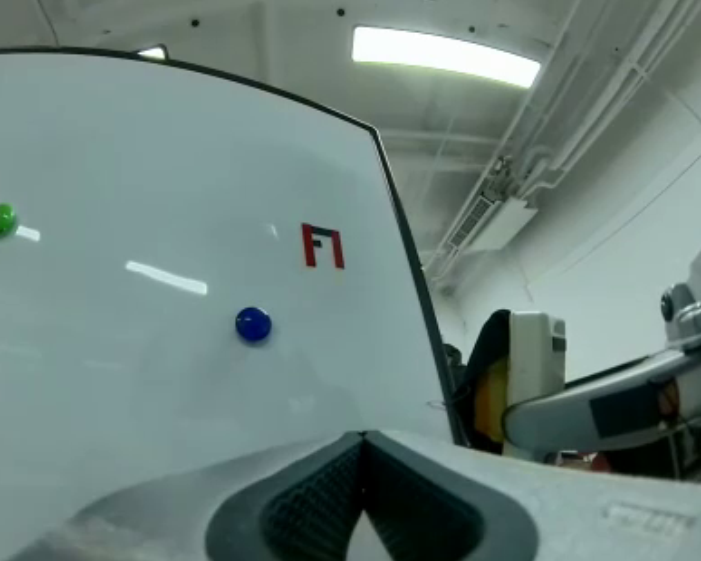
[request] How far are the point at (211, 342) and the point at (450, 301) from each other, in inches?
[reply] Best guess: 202.0 inches.
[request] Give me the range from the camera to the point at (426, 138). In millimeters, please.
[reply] Roughly 2483 millimeters.
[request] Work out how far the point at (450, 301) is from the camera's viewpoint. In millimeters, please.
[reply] That's 4927 millimeters.
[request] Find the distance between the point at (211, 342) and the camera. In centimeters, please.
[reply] 20.2 centimeters or so.
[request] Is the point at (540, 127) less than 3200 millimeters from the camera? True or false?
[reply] true
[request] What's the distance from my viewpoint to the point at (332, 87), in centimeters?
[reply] About 208.5 centimeters.
